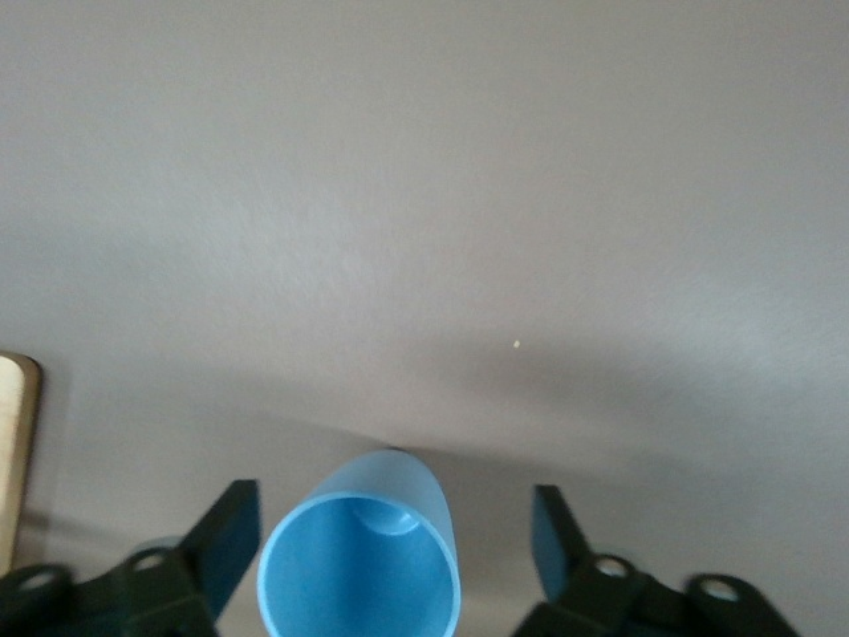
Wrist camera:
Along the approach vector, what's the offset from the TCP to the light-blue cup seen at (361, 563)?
9.8 cm
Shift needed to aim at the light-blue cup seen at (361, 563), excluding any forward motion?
left by 2.5 cm and down by 7.2 cm
